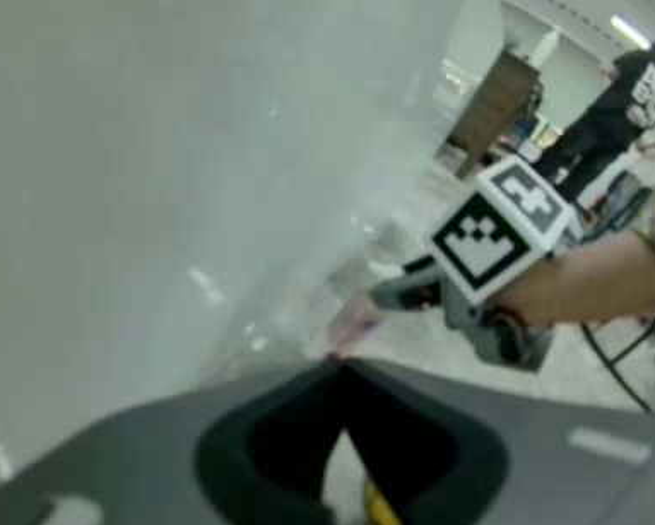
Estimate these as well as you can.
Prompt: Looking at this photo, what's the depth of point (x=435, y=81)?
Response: 24.2 centimetres from the camera.

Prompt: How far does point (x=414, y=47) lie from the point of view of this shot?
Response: It's roughly 15.5 centimetres from the lens.

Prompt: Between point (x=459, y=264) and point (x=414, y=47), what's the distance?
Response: About 17.4 centimetres apart.

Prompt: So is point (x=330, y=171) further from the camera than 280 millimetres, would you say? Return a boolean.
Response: false

